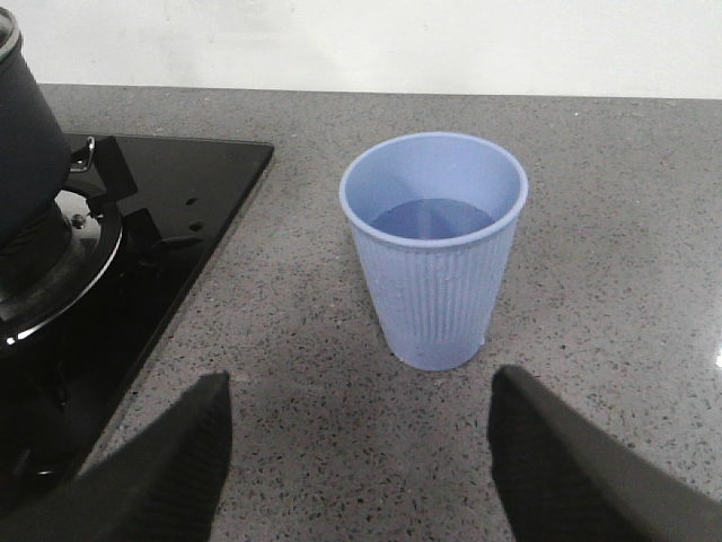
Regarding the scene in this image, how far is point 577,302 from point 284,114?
32.0 centimetres

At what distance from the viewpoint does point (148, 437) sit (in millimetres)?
86

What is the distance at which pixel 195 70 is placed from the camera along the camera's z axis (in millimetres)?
564

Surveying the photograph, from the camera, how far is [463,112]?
0.485 m

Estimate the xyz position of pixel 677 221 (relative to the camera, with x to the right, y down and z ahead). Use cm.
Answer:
(20.5, -2.4, 36.5)

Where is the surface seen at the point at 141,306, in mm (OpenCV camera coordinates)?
(-140, 30, 348)

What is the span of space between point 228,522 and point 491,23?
16.29 inches

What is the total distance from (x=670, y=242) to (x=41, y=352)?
1.283ft

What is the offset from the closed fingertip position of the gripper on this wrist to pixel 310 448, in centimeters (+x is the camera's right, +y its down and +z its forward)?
(-2.8, 6.2, 15.8)

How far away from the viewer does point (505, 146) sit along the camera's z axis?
444 millimetres

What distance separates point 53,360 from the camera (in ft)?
1.063

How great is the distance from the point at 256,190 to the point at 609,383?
287 millimetres

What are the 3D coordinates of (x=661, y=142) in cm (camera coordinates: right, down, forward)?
(22.7, -8.9, 42.6)

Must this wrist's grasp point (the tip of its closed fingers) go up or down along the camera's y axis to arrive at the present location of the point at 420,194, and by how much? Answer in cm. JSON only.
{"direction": "up", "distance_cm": 6.5}

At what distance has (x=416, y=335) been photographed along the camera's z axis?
0.271 meters

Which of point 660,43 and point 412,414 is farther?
point 660,43

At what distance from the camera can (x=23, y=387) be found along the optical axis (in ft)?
1.023

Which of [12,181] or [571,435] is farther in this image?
[12,181]

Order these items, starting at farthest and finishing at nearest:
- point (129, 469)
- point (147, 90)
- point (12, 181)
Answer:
1. point (147, 90)
2. point (12, 181)
3. point (129, 469)

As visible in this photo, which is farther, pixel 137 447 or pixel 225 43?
pixel 225 43

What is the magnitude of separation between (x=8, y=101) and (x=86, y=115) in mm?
273

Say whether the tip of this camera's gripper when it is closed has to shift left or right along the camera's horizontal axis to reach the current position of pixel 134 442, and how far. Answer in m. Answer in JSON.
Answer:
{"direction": "left", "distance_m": 0.036}

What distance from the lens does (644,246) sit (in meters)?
0.352

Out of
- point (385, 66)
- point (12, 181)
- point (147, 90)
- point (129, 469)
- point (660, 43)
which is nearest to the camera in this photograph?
point (129, 469)

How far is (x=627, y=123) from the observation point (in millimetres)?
446

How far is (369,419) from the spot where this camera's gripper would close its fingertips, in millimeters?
173

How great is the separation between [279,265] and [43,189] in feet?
0.480
